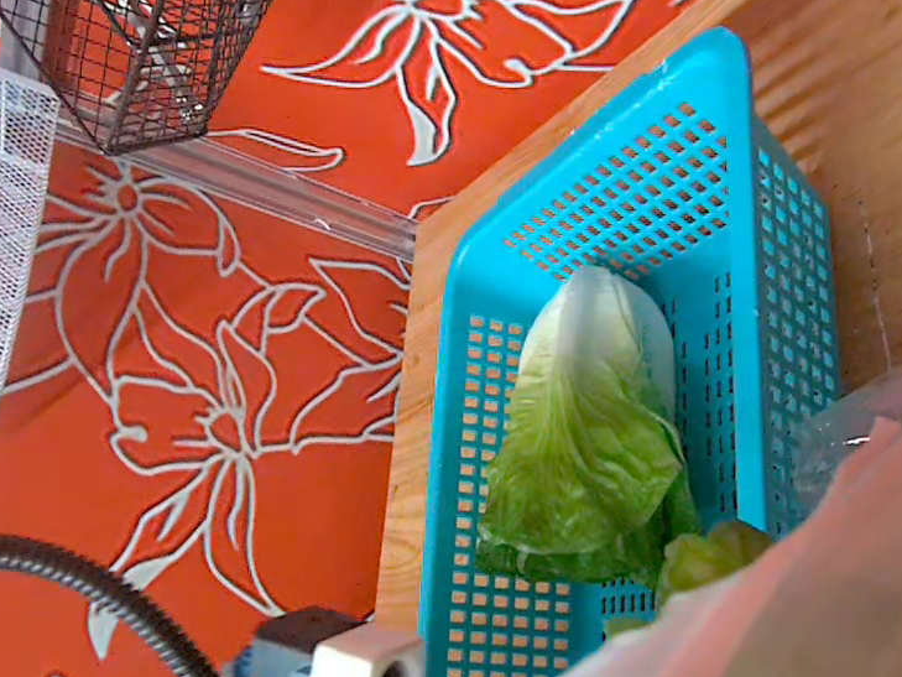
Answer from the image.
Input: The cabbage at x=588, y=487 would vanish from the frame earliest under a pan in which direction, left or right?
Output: Left
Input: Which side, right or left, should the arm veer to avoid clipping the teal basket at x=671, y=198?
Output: Left
